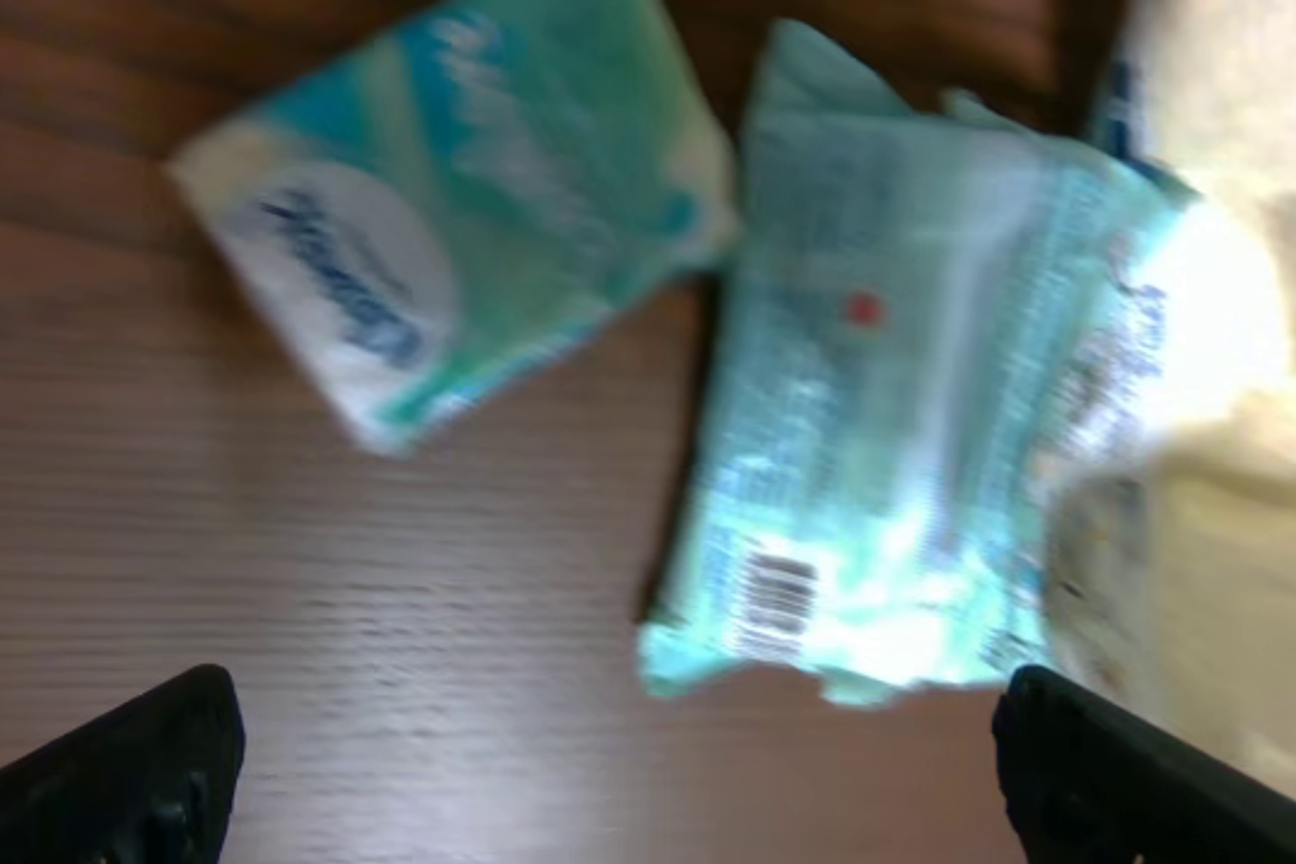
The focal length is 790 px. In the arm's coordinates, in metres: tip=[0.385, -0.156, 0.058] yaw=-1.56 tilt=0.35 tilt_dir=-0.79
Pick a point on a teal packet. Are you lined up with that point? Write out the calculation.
Teal packet: pixel (452, 201)
Where the gripper would land: (521, 532)
Offset right in the picture ≈ -0.013 m
Offset up in the picture ≈ 0.062 m
Picture right, in the arm's axes = (cos(yaw), sin(yaw)) = (cos(-1.56), sin(-1.56)) = (0.011, -1.000)
Picture up, in the arm's axes = (-sin(yaw), cos(yaw)) = (1.000, 0.011)
Move = offset right * picture right + offset up * picture up = -0.013 * (0.011, -1.000) + 0.062 * (1.000, 0.011) = (0.062, 0.014) m
New position = tip + move = (0.385, -0.156) + (0.062, 0.014) = (0.447, -0.142) m
Distance to move = sqrt(0.062^2 + 0.014^2) = 0.064 m
Lined up (within 0.02 m)? 0.064 >= 0.02, so no
